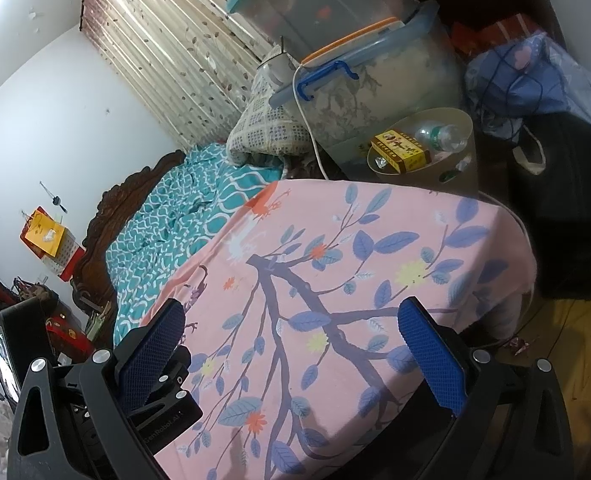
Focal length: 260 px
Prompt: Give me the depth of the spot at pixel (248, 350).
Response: 12.3 inches

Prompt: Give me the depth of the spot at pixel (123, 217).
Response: 79.5 inches

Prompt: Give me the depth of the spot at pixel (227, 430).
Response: 9.2 inches

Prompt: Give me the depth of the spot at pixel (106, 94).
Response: 71.8 inches

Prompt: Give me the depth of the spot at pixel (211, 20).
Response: 41.7 inches

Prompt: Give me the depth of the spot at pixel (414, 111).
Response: 18.5 inches

